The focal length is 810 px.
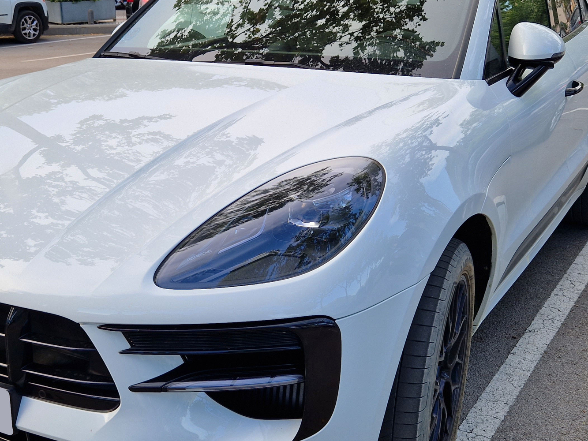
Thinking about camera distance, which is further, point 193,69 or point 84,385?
point 193,69

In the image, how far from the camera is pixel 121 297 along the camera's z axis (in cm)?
174

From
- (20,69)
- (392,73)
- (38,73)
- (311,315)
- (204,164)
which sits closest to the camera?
(311,315)

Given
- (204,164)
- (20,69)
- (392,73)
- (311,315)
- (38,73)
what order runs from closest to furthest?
1. (311,315)
2. (204,164)
3. (392,73)
4. (38,73)
5. (20,69)

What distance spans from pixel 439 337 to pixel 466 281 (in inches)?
11.8

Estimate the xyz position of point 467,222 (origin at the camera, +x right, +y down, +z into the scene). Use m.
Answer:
(0.48, 0.00, 2.37)

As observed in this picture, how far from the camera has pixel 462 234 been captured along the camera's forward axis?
2.40 m

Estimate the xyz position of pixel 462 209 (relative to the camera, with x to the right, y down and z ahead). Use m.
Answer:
(0.44, -0.03, 2.23)

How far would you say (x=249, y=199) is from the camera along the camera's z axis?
1968 mm

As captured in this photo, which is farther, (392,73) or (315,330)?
(392,73)

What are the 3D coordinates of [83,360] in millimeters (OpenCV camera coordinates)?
(-485, 322, 1835)

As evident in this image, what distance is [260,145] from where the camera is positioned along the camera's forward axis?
2208 millimetres

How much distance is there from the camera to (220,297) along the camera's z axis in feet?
5.72

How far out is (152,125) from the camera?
2.36 m

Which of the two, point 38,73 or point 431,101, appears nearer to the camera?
point 431,101

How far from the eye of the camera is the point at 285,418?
183 centimetres

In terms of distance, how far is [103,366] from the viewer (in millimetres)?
1803

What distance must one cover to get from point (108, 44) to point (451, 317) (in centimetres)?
197

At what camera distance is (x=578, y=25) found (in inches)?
165

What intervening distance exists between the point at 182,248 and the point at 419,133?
777mm

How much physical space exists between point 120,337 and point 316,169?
0.66 meters

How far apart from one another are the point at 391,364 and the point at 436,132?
27.0 inches

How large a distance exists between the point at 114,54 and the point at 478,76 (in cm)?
149
